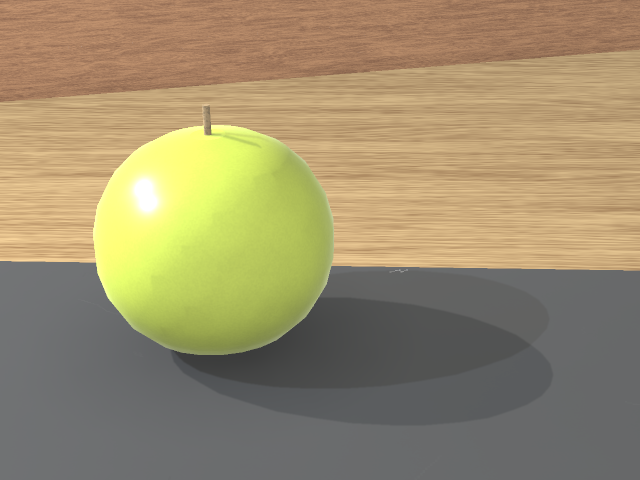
How far away does pixel (320, 313) sit from the point where this was shot? Round it. Say it as you would aloud.
=> Forty-three centimetres.
From where this photo was taken, how far away is pixel (206, 331)? Round it. Say it as you would aloud.
=> Thirty-eight centimetres.
I'd like the distance from the camera to pixel (159, 124). Round it. Say it as you would aloud.
=> Three hundred thirty centimetres.
For this image, determine the depth of pixel (270, 38). Round it. Say it as you would aloud.
=> Three hundred sixty-four centimetres.
How far is pixel (206, 331) located from pixel (270, 38)? Round it. Say it as you would aloud.
=> Three hundred thirty-three centimetres.
Kindly provide the distance between pixel (320, 313) and pixel (159, 124). Round it. Say it as you would aloud.
=> Two hundred ninety-two centimetres.
